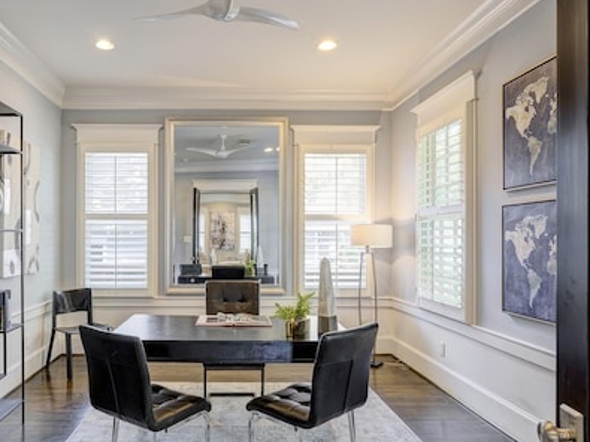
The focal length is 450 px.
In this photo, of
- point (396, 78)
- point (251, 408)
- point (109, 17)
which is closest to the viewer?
point (251, 408)

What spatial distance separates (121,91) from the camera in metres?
4.81

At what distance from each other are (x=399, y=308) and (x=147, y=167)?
125 inches

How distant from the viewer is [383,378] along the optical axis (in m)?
4.29

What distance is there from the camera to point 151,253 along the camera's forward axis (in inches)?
192

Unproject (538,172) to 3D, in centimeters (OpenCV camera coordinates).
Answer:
(146, -29, 293)

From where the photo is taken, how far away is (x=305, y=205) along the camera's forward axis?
5.12 m

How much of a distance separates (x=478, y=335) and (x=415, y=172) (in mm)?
1745

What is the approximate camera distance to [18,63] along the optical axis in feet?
12.2

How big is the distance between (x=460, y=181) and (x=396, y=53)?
4.22ft

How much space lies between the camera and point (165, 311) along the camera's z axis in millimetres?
4828

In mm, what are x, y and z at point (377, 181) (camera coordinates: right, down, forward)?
(904, -439, 5242)

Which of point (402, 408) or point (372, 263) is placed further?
point (372, 263)

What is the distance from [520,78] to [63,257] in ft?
14.9

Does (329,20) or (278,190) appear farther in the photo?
(278,190)

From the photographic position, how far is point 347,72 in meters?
4.55

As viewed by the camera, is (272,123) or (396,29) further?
(272,123)

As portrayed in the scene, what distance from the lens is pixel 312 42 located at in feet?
12.6

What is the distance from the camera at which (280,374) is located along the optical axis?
14.0 ft

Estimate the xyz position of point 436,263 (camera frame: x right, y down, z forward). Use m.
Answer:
(1.25, 0.39, 4.17)

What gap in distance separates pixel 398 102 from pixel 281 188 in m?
1.57

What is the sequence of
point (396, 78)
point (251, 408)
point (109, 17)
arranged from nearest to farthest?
point (251, 408), point (109, 17), point (396, 78)

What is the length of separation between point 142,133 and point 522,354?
4081mm
